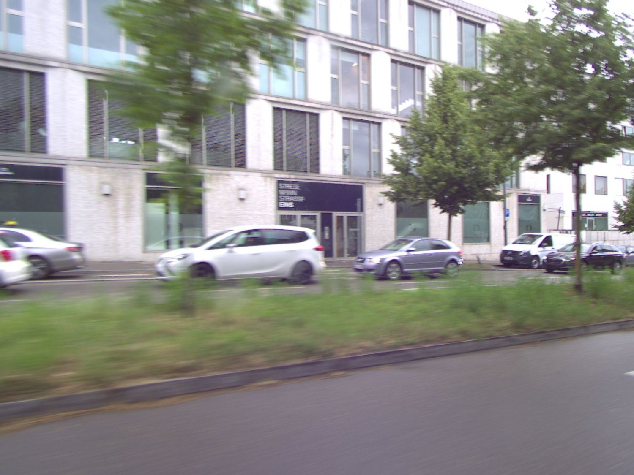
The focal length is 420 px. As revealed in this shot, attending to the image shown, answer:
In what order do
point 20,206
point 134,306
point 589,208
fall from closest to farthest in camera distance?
point 134,306, point 20,206, point 589,208

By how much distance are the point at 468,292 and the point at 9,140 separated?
19584mm

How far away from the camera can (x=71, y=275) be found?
1288 centimetres

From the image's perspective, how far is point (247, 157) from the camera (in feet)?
72.3

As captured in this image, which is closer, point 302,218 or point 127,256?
point 127,256

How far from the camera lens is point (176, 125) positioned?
18.5 feet

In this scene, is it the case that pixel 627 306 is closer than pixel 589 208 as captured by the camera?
Yes

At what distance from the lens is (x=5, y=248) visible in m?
9.66

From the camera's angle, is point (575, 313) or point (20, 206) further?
point (20, 206)

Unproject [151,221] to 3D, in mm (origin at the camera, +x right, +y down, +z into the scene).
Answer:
(-7617, -735, 20148)

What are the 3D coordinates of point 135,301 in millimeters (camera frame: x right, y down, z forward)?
(-2583, 878, 6221)

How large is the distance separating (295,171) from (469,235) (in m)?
13.4

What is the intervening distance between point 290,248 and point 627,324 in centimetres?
810

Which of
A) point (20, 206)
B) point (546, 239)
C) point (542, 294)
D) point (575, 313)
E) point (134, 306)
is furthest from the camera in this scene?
point (546, 239)

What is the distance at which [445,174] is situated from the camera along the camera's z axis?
1720 centimetres

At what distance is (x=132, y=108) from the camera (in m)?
4.69

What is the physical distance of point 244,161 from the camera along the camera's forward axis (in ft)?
72.9

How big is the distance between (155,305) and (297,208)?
16.9m

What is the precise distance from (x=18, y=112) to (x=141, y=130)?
14.9 feet

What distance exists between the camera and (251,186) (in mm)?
21921

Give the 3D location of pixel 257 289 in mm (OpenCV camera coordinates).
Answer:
(-933, 792, 6773)

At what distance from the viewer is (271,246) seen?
11711mm

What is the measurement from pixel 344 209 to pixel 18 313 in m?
19.6
